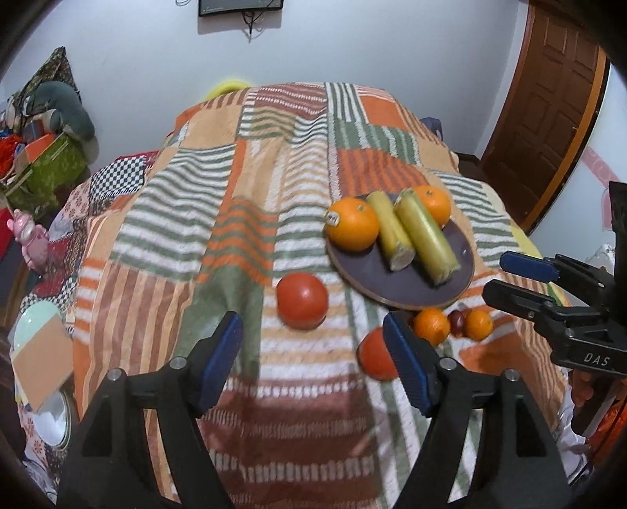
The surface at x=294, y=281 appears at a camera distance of 20.8 cm.
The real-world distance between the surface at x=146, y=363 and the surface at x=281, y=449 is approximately 15.1 cm.
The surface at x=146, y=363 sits 17.5 cm from the camera.
